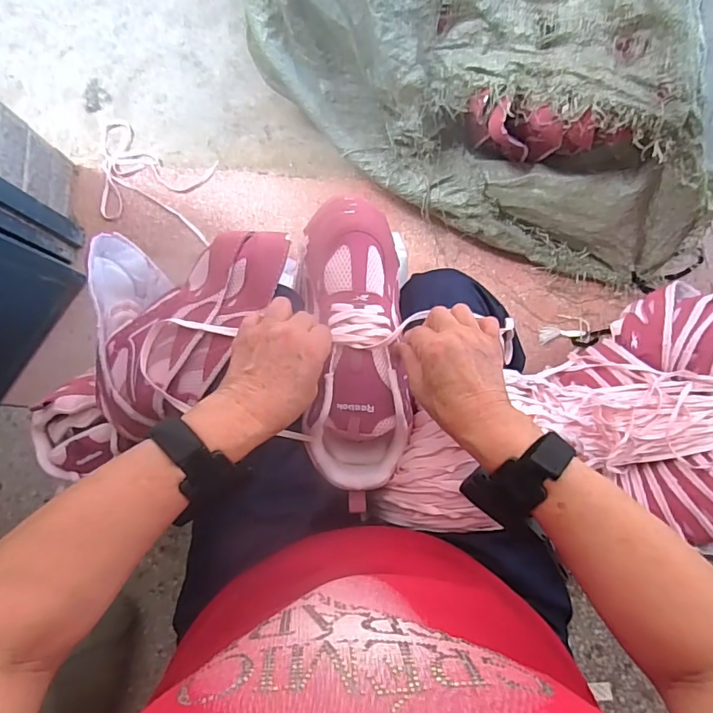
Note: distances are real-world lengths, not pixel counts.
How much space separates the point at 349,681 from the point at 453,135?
0.885 m

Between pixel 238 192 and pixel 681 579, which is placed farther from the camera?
pixel 238 192

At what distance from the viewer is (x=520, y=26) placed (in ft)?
2.554

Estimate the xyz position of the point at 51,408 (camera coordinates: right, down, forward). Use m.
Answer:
(-0.363, 0.062, 0.584)

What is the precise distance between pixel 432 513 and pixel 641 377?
0.508 m

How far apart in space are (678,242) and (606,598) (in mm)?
781

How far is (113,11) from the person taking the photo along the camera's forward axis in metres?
1.182

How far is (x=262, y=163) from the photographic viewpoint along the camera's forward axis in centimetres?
103.1

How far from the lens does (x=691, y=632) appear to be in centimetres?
26.6

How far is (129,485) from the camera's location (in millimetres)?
303

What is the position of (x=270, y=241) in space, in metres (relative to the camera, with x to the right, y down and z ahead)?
(-0.083, -0.111, 0.475)

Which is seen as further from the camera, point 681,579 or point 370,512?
point 370,512

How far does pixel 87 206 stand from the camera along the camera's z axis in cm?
99.0

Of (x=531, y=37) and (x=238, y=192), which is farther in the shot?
(x=238, y=192)

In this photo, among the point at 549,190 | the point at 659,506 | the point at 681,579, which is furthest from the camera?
the point at 549,190

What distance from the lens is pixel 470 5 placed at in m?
0.796

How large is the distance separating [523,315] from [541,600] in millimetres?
578

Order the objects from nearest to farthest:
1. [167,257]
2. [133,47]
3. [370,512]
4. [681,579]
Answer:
[681,579] → [370,512] → [167,257] → [133,47]

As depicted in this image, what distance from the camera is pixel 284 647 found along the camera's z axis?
220 millimetres

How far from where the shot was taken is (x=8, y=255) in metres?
0.773

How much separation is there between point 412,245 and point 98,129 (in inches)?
29.00

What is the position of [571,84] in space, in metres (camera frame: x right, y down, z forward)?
(0.316, -0.400, 0.722)

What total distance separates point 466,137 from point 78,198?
2.573ft
